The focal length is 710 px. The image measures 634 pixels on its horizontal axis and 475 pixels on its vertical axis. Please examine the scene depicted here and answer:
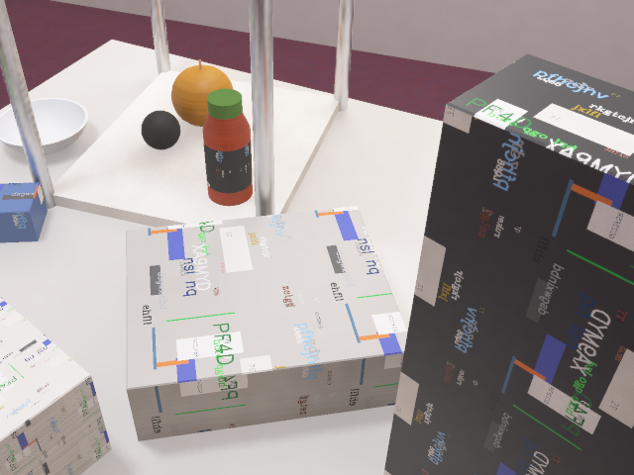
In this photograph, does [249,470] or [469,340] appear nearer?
[469,340]

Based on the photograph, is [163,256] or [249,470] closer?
[249,470]

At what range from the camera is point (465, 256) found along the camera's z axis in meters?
0.289

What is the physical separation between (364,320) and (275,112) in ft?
1.188

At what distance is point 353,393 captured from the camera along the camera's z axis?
491mm

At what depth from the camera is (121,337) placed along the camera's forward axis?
0.548 metres

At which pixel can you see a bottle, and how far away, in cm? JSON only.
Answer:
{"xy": [227, 148], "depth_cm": 61.7}

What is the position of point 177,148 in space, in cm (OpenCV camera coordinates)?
(-14.3, -9.1, 72.8)

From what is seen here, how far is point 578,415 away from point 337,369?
204 millimetres

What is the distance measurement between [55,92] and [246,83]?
22.8 cm

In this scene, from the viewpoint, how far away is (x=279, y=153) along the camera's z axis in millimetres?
726

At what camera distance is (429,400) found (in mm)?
353

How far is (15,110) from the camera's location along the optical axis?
1.960ft

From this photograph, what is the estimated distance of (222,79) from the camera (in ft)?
2.401

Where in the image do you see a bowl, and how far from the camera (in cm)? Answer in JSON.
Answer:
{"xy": [50, 124], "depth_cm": 77.0}

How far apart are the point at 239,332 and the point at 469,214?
0.243 meters

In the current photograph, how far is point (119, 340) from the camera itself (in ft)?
1.792

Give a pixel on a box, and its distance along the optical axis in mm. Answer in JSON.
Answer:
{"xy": [6, 388], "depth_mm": 412}

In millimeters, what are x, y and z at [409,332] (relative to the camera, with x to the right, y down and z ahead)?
(44, 45, 338)

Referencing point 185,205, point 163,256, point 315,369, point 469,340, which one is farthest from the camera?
point 185,205
